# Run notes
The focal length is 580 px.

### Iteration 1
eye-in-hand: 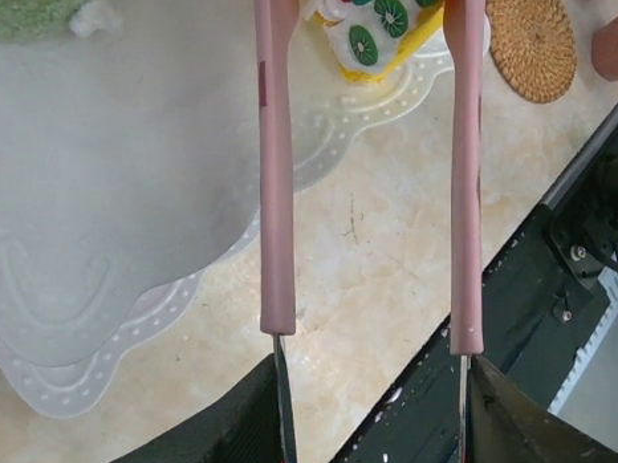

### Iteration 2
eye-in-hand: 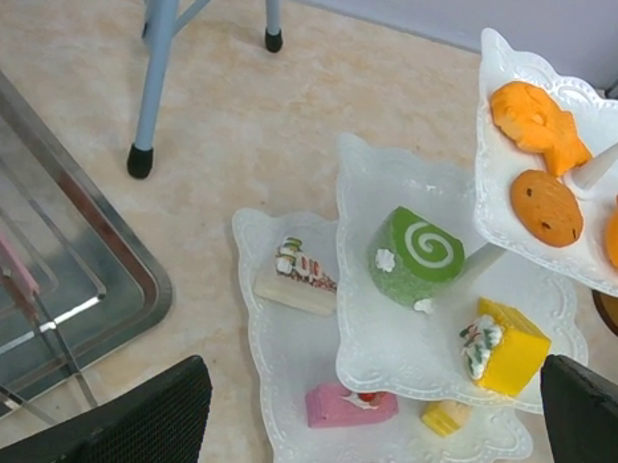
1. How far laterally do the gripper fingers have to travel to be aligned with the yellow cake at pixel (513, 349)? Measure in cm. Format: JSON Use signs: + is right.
{"right_cm": 8}
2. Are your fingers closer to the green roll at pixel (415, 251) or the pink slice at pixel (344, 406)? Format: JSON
{"answer": "green roll"}
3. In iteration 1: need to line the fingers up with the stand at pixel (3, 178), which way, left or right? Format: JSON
{"answer": "left"}
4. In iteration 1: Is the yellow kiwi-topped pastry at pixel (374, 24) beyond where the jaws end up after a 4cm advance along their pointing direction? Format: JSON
{"answer": true}
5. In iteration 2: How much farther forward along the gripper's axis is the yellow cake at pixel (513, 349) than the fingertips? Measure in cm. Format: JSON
{"answer_cm": 12}
